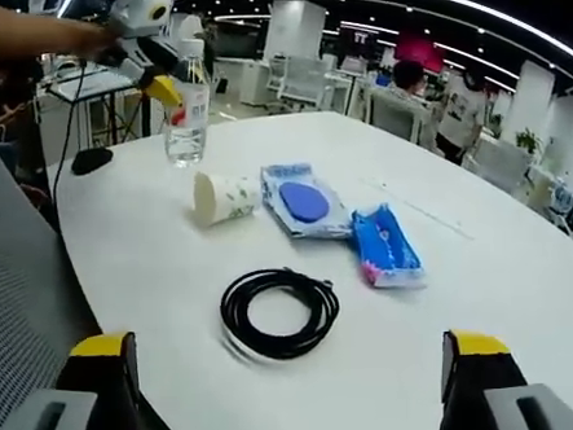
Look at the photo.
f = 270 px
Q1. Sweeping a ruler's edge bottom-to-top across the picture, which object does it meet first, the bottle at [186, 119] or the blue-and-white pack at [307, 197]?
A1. the blue-and-white pack

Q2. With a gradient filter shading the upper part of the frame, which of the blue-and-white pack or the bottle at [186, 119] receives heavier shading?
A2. the bottle

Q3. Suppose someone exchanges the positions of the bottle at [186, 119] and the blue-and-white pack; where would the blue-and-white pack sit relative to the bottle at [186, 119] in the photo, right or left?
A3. left

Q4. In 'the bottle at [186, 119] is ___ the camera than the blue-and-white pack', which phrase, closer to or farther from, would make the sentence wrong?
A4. farther from

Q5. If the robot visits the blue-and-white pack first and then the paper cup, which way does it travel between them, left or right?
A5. left

